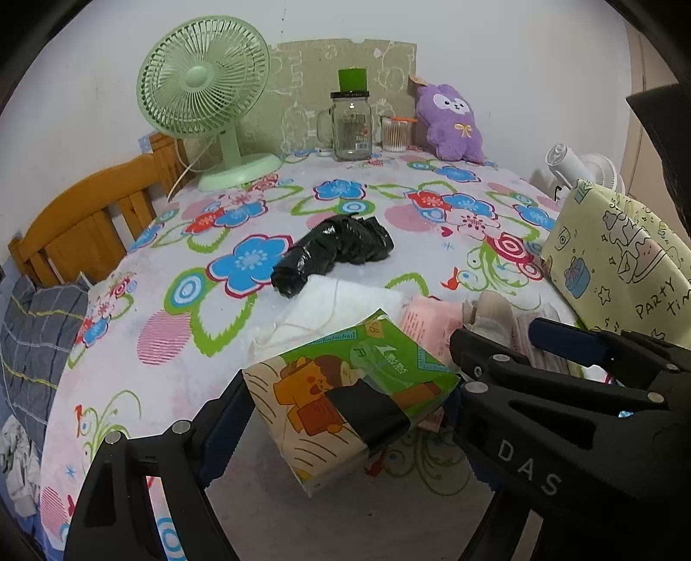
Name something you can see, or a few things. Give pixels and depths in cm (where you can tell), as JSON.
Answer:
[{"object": "cotton-swab tub", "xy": [395, 133], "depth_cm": 47.8}, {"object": "green tissue pack", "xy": [345, 388], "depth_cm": 8.8}, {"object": "glass jar", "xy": [350, 125]}, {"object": "flowered table", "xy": [241, 203], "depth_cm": 33.8}, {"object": "green fan", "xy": [203, 86]}]

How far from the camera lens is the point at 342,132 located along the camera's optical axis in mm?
412

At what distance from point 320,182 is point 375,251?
22.1 cm

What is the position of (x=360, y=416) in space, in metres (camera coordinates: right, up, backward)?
(0.004, -0.037, -0.081)

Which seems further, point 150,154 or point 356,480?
point 150,154

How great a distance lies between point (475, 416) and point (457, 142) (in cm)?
55.0

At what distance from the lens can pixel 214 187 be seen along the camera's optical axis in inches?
15.84

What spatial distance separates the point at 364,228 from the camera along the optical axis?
20.7 centimetres

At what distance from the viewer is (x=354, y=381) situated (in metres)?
0.09

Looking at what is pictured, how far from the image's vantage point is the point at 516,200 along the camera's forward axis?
33.0cm

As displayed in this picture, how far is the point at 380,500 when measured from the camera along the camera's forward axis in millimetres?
98

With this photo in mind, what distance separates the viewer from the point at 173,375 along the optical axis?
0.488ft

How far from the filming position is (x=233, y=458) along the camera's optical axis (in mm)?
113

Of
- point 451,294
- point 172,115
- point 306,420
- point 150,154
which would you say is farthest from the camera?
point 150,154

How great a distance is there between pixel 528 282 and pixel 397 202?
182 mm

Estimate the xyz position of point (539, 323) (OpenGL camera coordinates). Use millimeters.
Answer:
(120, -14, -136)

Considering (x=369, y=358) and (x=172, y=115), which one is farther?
(x=172, y=115)

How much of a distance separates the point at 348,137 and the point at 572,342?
46.4cm
